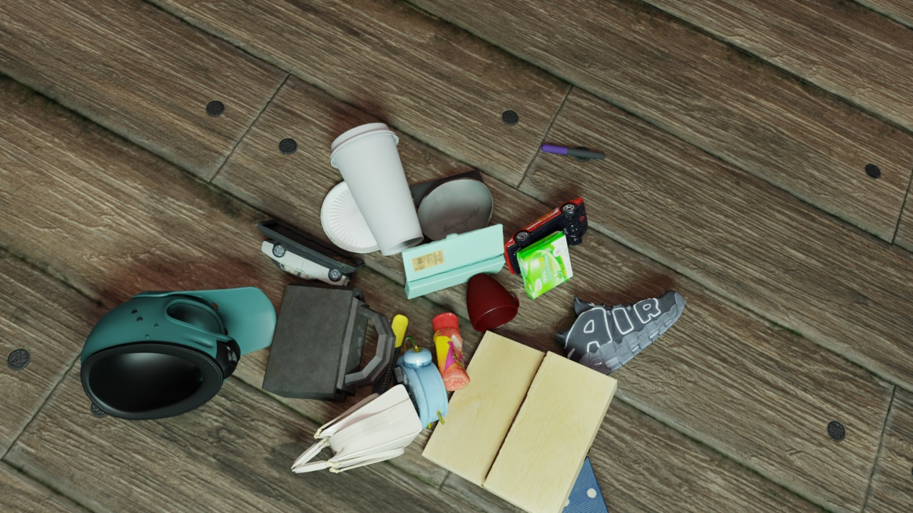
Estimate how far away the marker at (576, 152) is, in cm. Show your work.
Opposite edges: (541, 146), (605, 157)
Actual span across the line of sight ≈ 13.3 cm
Apparent span = √((605 - 541)² + (157 - 146)²) = 65 px
Focal length ≈ 650 px
Depth = focal length · actual span / apparent span = 650 · 13.3 / 65 = 133.0 cm
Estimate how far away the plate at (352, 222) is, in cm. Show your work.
Opposite edges: (335, 185), (370, 252)
Actual span across the line of sight ≈ 14.5 cm
Apparent span = √((370 - 335)² + (252 - 185)²) = 76 px
Depth = focal length · actual span / apparent span = 650 · 14.5 / 76 = 124.0 cm
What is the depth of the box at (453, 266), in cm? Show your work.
Opposite edges: (404, 274), (504, 243)
Actual span across the line of sight ≈ 18.6 cm
Apparent span = √((504 - 404)² + (274 - 243)²) = 105 px
Depth = focal length · actual span / apparent span = 650 · 18.6 / 105 = 115.1 cm
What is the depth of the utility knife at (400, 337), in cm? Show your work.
Opposite edges: (402, 314), (380, 394)
Actual span across the line of sight ≈ 14.7 cm
Apparent span = √((402 - 380)² + (394 - 314)²) = 83 px
Depth = focal length · actual span / apparent span = 650 · 14.7 / 83 = 115.1 cm
